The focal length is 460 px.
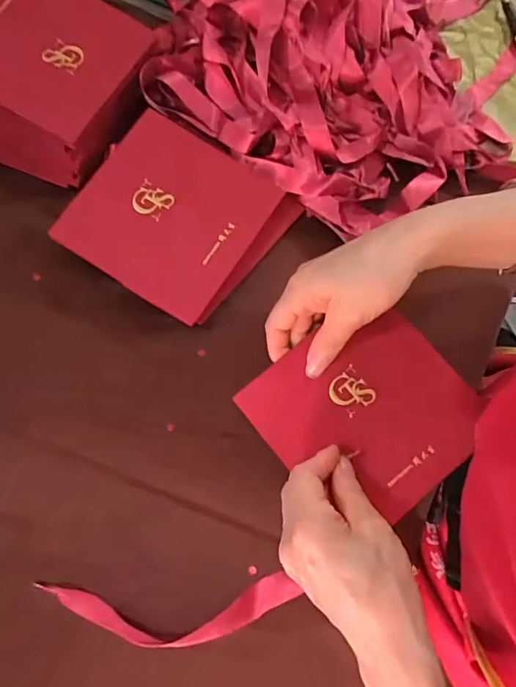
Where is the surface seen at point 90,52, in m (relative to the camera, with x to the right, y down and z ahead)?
(-0.155, -0.270, 0.425)

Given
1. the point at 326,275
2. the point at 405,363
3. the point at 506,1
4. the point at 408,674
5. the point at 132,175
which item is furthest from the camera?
the point at 506,1

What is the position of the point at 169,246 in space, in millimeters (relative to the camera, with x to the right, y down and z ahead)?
(-71, -78, 368)

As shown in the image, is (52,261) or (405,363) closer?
(405,363)

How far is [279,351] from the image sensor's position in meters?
0.33

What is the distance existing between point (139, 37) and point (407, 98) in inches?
9.87

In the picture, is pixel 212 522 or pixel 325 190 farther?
pixel 325 190

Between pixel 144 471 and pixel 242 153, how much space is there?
270mm

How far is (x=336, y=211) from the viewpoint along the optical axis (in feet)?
1.28

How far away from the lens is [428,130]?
0.40m

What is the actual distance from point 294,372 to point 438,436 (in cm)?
11.1

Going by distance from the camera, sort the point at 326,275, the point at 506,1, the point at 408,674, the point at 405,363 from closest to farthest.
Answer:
1. the point at 408,674
2. the point at 326,275
3. the point at 405,363
4. the point at 506,1

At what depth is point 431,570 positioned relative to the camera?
345mm

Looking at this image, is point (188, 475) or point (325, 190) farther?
point (325, 190)

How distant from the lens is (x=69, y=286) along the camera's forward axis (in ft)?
1.27

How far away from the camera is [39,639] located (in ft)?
1.00

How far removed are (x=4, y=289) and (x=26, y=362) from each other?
0.07 meters

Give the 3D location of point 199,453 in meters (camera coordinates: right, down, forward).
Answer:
(-0.044, 0.084, 0.350)

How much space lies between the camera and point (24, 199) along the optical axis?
1.353 ft

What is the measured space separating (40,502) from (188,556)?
0.12 metres

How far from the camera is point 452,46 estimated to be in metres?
0.45

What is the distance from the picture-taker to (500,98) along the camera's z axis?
43.4 centimetres

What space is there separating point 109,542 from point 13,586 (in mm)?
69
